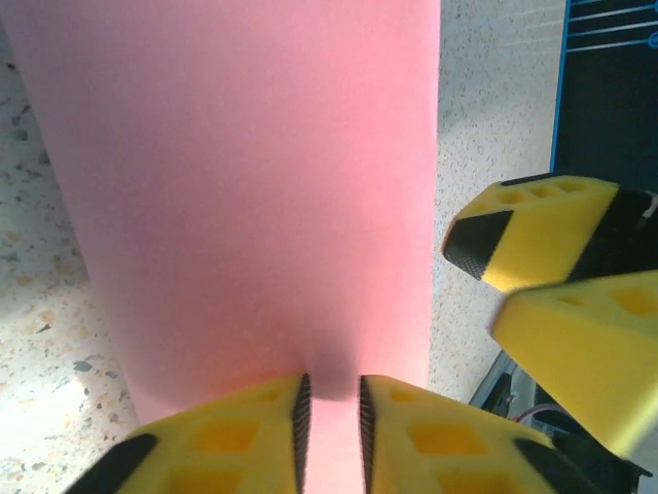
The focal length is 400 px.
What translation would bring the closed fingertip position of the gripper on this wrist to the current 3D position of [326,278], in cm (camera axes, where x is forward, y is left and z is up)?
(0.1, 0.2, 2.7)

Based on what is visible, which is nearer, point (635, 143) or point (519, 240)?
point (519, 240)

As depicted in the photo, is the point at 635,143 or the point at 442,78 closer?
the point at 442,78

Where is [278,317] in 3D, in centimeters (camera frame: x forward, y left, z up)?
(9.3, 1.2, -1.6)

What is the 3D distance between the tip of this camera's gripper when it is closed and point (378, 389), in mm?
18

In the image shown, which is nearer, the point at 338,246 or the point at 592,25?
the point at 338,246

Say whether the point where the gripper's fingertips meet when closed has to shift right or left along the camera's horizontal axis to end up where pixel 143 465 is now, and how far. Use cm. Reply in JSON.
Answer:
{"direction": "left", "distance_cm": 2.7}

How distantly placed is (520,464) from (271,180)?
0.065 metres

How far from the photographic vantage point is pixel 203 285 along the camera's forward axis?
88mm

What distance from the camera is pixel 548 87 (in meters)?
0.467

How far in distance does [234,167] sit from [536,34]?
1.431 ft

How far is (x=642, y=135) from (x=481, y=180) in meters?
0.349

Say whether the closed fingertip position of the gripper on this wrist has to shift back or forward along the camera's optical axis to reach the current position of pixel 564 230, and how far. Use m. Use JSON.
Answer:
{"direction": "forward", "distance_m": 0.053}

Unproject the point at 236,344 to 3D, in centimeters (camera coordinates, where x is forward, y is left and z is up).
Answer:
(9.3, 2.1, -2.3)

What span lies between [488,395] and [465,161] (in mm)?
311

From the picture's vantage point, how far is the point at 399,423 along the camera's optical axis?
0.067m

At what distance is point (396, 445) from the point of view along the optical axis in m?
0.060

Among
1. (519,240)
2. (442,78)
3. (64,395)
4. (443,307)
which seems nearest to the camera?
(64,395)

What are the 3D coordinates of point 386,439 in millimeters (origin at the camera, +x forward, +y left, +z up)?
(62, -9, -30)

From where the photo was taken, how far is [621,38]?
0.505 metres

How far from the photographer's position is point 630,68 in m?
0.509

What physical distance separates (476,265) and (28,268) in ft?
0.459

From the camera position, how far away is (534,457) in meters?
0.057

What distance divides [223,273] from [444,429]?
2.12 inches

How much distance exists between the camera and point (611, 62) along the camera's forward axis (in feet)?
1.700

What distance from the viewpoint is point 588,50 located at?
52.8cm

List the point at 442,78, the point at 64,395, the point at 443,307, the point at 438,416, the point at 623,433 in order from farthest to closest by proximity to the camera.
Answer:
1. the point at 443,307
2. the point at 442,78
3. the point at 64,395
4. the point at 623,433
5. the point at 438,416
